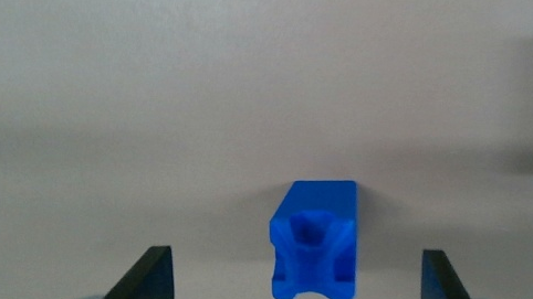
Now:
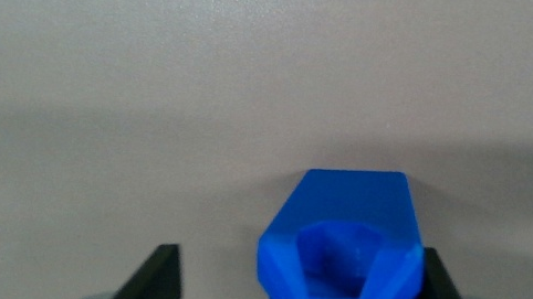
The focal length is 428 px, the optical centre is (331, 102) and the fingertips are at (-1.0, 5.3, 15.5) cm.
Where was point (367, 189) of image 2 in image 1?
[329, 191]
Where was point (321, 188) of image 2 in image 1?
[302, 191]
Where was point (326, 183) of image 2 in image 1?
[306, 189]
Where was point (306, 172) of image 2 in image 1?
[293, 183]
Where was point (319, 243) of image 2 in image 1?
[298, 222]
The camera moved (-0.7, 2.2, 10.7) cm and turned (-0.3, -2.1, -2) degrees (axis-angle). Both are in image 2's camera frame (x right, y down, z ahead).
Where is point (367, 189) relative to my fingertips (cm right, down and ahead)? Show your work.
In image 1: (329, 191)
Lens distortion: small
Corrected for the turn = (329, 191) rotated by (0.3, 2.1, 2) degrees = (342, 189)
Shift in x = 342 - 367 = -25 px
Pixels from centre = 342 - 331 = 11 px
Depth = (focal length * move right - pixels from centre * move ahead) / shift = (428 * (-0.7) - 11 * 10.7) / (-25) = (-299.6 - 117.7) / (-25) = -417.3 / (-25) = 16.7 cm
Right of the camera = (x - centre x) * depth / focal length = (367 - 331) * 16.7 / 428 = 1.4 cm
Down from the camera = (y - centre y) * depth / focal length = (189 - 102) * 16.7 / 428 = 3.4 cm
Offset = (right, down, depth) - fingertips = (1.4, 3.4, 16.7) - (-1.0, 5.3, 15.5) = (2.4, -1.9, 1.2) cm
Between the fingers? maybe
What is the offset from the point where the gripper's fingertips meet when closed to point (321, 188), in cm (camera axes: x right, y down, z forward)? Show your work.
In image 1: (302, 191)
Lens distortion: small
Corrected for the turn = (302, 191) rotated by (0.3, 2.1, 2) degrees = (315, 188)
Shift in x = 315 - 321 = -6 px, too small to triangulate
Estimated depth ~ 16.4 cm
Right of the camera = (x - centre x) * depth / focal length = (321 - 331) * 16.4 / 428 = -0.4 cm
Down from the camera = (y - centre y) * depth / focal length = (188 - 102) * 16.4 / 428 = 3.3 cm
Offset = (right, down, depth) - fingertips = (-0.4, 3.3, 16.4) - (-1.0, 5.3, 15.5) = (0.6, -2.0, 0.9) cm
Between the fingers? no
